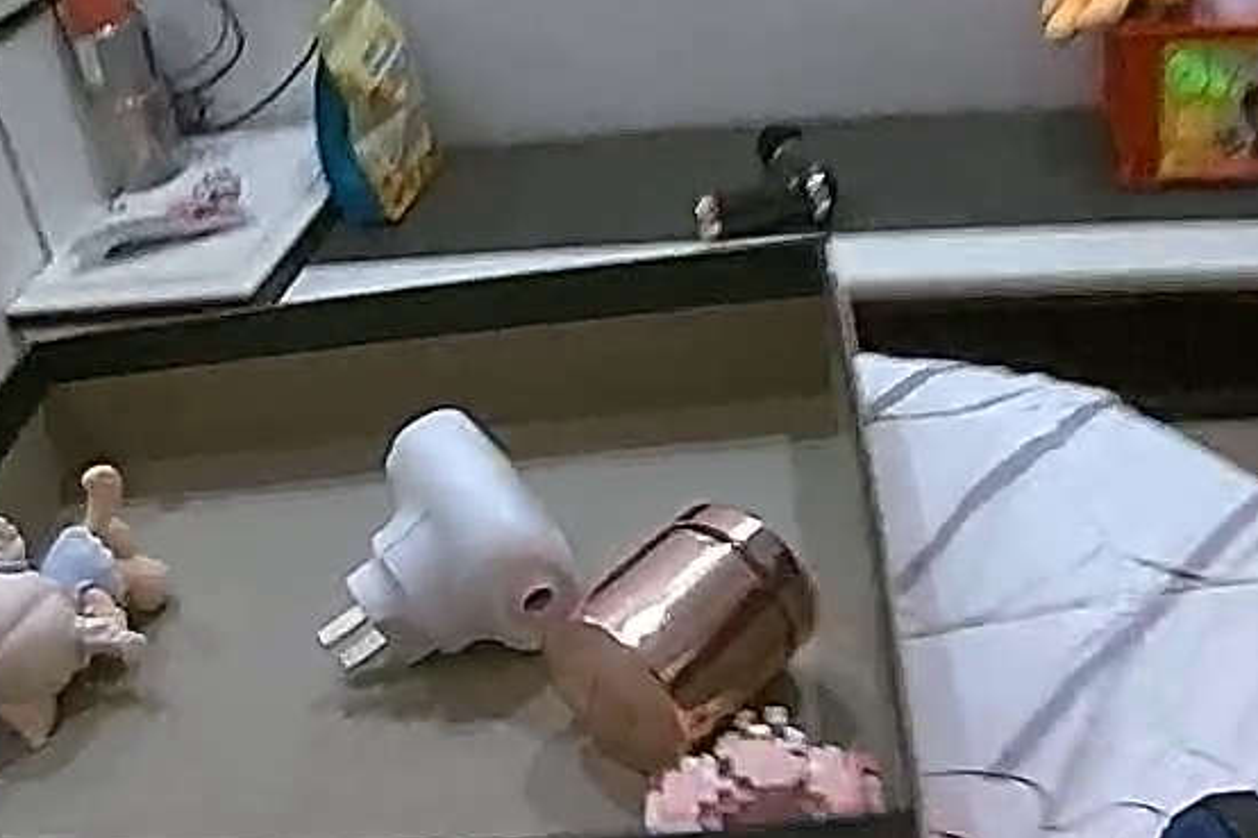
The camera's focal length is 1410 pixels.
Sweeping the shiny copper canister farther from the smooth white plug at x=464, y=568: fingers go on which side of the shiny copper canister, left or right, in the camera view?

Left.

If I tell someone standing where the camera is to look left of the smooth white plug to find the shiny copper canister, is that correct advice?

No.

